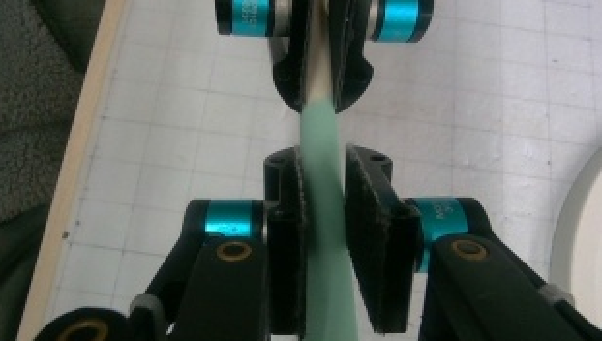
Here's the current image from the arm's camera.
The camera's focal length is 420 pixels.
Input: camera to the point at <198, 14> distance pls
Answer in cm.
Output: 21 centimetres
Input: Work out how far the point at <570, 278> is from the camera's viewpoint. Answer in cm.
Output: 18 centimetres
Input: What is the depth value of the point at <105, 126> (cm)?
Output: 19 centimetres
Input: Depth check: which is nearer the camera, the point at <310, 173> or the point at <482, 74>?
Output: The point at <310, 173>
